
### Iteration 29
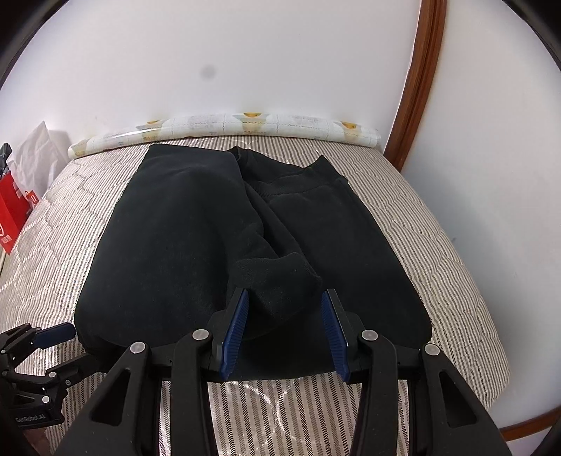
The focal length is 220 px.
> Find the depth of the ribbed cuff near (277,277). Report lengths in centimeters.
11.8
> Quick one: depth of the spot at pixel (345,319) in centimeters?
8.5

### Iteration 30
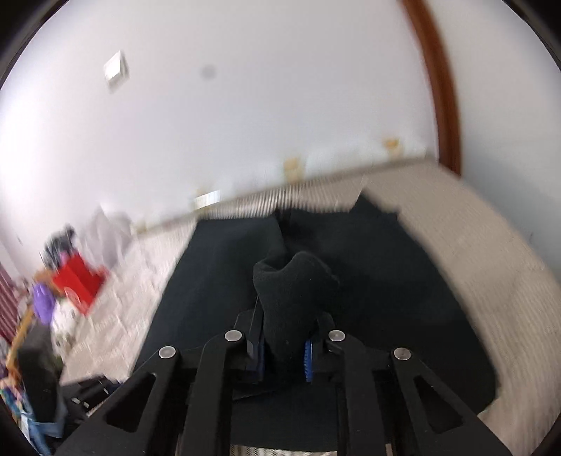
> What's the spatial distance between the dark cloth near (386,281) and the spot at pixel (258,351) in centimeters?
14.8
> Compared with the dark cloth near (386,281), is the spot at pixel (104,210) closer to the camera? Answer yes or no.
No
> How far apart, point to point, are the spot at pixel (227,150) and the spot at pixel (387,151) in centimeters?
37.0
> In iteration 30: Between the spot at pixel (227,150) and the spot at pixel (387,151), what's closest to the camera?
spot at pixel (387,151)
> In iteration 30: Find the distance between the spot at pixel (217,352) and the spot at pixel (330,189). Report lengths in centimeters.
39.5
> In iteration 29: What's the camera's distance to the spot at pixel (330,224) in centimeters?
24.8
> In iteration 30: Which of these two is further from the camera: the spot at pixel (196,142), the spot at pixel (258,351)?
spot at pixel (196,142)
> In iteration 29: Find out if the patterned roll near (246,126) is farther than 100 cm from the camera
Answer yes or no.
No
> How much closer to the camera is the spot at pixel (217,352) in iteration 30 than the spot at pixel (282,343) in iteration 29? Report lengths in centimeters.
7.0
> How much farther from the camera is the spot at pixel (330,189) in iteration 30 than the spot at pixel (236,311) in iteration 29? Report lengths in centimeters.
32.7
